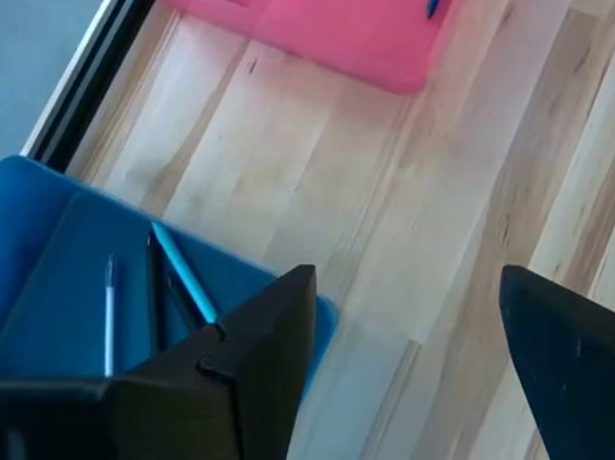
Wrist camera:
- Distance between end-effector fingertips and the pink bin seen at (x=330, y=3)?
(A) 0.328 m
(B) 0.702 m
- A
